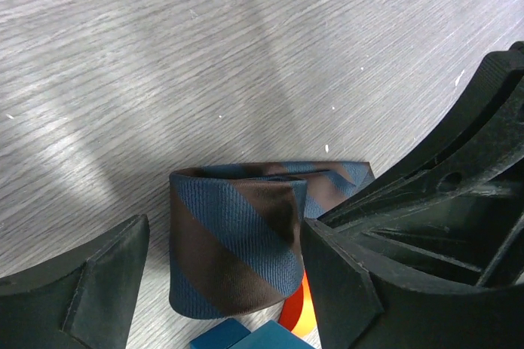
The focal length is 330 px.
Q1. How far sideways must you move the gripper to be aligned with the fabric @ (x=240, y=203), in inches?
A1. right 0.3

